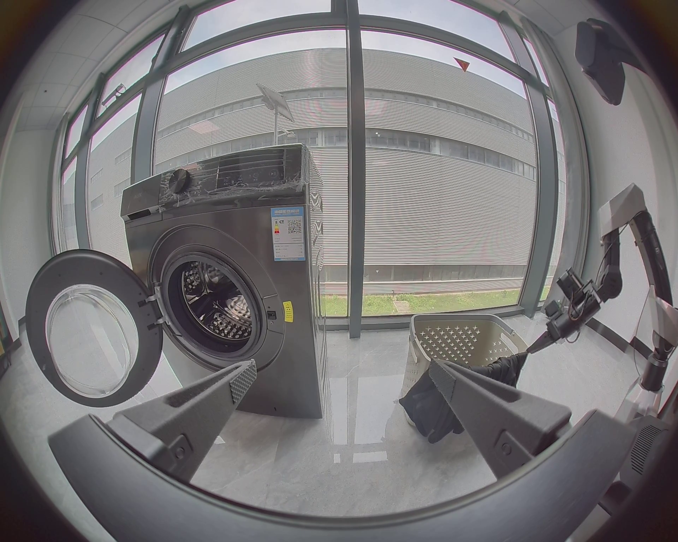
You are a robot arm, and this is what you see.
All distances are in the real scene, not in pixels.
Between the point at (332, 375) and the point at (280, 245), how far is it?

Best guess: 0.686 m.

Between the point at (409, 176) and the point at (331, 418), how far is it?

Best guess: 1.206 m.

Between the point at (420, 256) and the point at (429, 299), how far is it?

Best guess: 0.319 m.

